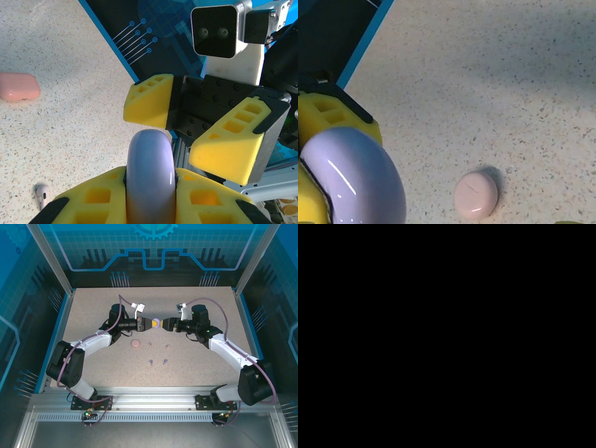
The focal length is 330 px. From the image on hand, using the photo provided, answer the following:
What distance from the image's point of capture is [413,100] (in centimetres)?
50.4

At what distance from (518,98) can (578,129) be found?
81 millimetres

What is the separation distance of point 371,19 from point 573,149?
0.599m

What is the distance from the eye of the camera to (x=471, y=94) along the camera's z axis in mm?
425

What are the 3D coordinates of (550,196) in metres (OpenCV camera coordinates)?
(0.093, 0.076, 0.301)

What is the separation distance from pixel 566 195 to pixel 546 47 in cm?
16.8

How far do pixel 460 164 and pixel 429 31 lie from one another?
26.3 centimetres

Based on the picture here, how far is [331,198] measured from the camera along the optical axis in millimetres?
107

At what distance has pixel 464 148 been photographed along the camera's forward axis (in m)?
0.393

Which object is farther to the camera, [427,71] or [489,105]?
[427,71]

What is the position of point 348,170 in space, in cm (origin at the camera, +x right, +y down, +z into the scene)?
(-3.2, 1.9, 10.4)

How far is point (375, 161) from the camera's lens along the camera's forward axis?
108 mm

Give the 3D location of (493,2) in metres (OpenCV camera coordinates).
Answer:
(0.065, -0.157, 0.477)

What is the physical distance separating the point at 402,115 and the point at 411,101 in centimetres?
2.5

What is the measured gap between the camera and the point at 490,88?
1.340 feet

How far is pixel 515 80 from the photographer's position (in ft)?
1.268

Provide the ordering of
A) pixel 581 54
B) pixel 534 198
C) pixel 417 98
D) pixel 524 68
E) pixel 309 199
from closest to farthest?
pixel 309 199 → pixel 534 198 → pixel 581 54 → pixel 524 68 → pixel 417 98

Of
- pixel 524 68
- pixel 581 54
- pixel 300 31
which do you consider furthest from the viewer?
pixel 300 31

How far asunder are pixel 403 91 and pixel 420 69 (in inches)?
1.80

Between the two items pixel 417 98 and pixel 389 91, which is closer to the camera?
pixel 417 98

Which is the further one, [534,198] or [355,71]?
[355,71]

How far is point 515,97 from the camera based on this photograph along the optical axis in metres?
0.376

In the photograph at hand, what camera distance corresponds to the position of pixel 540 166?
1.049ft
